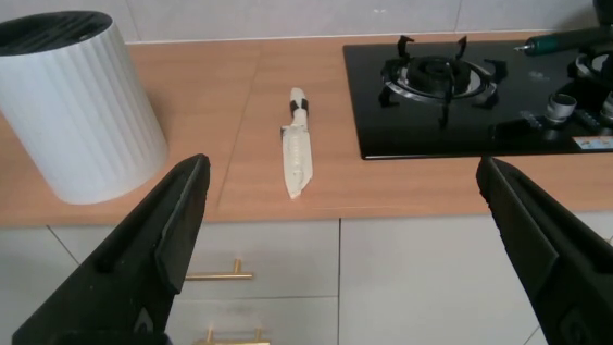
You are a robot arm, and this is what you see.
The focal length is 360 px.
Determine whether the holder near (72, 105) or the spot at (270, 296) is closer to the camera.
The holder near (72, 105)
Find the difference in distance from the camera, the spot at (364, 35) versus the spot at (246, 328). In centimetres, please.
11.8 centimetres
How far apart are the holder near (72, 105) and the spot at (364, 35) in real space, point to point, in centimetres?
64.1 centimetres
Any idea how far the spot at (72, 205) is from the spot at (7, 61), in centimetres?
18.4 centimetres
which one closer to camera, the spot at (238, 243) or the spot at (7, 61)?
The spot at (7, 61)
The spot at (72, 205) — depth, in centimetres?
46.6 centimetres
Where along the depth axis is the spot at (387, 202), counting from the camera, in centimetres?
44.8 centimetres
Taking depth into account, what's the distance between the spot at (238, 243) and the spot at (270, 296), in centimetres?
17.4 centimetres
